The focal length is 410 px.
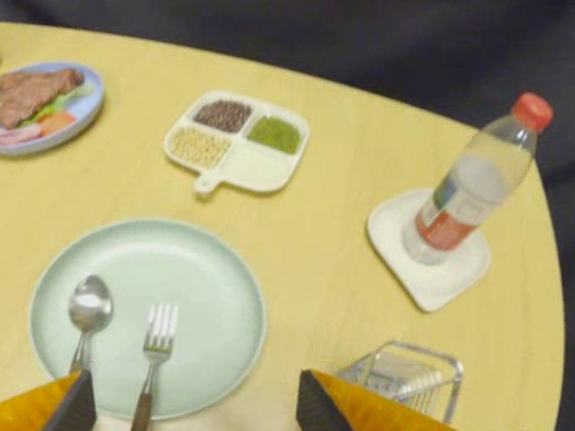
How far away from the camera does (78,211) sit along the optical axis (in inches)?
15.20

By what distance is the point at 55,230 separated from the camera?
0.364m

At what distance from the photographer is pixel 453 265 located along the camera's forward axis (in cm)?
43.6

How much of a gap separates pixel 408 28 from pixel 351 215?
431 millimetres

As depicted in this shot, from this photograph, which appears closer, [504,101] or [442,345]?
[442,345]

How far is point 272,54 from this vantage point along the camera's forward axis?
28.19 inches

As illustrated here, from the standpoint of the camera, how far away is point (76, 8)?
669mm

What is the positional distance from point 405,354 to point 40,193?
1.389 feet

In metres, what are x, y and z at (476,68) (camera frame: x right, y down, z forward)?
(0.366, -0.302, 0.659)

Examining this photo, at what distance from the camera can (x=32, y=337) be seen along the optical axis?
0.264m

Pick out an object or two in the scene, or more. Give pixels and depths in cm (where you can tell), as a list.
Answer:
- spoon (87, 309): 31.0 cm
- water bottle (480, 179)
- white coaster (429, 256): 41.9 cm
- divided snack dish (238, 140): 48.8 cm
- wire cutlery holder (405, 374)
- pale green plate (202, 291): 35.4 cm

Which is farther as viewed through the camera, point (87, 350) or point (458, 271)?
point (458, 271)

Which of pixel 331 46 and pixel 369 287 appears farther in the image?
pixel 331 46

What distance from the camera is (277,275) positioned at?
0.389 meters

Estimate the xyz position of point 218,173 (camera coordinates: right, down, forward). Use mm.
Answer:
(-75, -53, 442)

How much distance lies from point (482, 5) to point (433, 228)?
0.492 meters

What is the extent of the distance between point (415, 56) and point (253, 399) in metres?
0.671

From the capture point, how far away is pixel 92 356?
0.958ft
